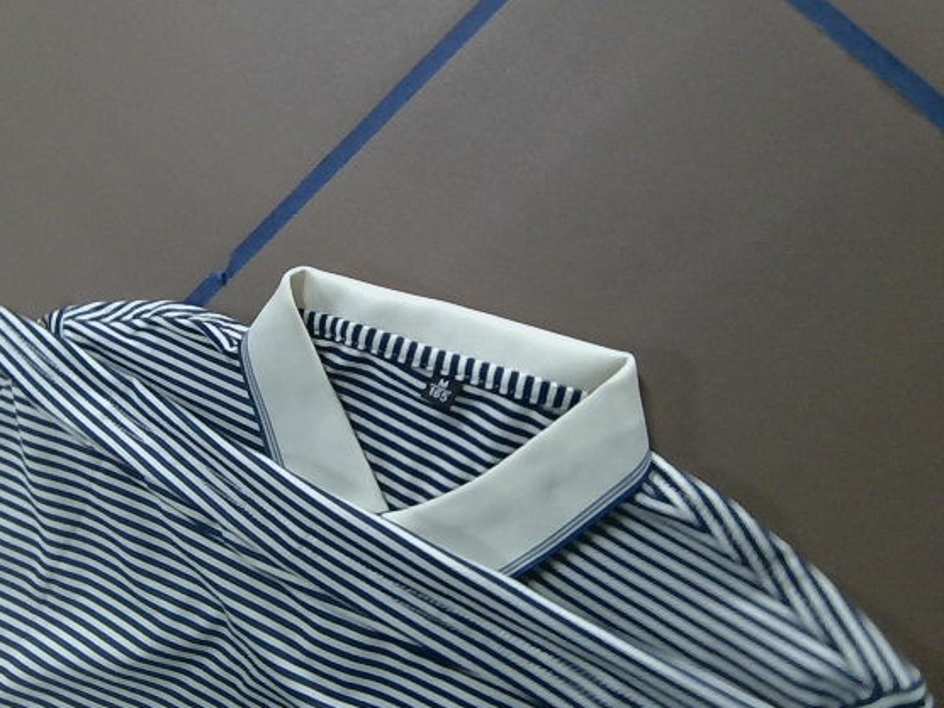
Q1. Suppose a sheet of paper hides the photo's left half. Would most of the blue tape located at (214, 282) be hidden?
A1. Yes.

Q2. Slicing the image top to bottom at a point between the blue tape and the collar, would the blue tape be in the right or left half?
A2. Left.

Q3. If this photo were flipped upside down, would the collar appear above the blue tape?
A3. Yes.

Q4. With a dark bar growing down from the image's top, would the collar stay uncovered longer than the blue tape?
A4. Yes.

